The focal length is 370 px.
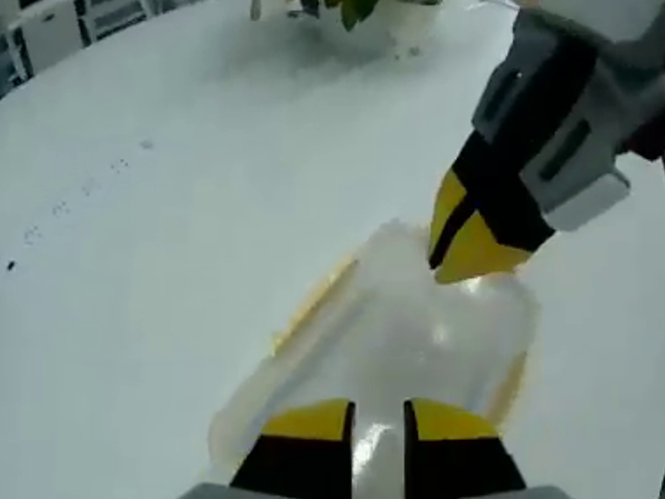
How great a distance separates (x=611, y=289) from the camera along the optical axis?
273mm

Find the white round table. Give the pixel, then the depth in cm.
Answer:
[88,231], 29.9 cm

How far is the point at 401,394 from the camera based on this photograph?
0.223 meters

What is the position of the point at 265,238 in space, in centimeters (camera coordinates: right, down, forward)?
(-5.6, -0.8, 30.2)

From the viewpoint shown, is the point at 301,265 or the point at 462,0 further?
the point at 462,0

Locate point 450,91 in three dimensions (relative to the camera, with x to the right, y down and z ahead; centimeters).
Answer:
(16.9, -23.1, 48.6)

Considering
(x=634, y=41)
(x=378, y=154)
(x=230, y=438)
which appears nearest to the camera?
(x=634, y=41)

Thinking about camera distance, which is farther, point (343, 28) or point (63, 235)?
point (343, 28)

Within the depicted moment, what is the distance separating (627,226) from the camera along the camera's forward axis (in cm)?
32.7

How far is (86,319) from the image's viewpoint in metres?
0.244

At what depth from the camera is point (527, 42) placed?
11.8 centimetres

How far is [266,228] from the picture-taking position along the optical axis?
30.9 cm

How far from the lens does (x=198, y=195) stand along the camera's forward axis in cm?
33.2

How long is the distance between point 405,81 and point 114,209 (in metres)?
0.423

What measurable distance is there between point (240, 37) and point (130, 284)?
54.4 cm

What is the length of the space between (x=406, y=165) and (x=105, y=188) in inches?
12.69

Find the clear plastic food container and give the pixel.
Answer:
(391, 328)

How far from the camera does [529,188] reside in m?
0.113

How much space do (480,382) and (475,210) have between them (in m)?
0.144
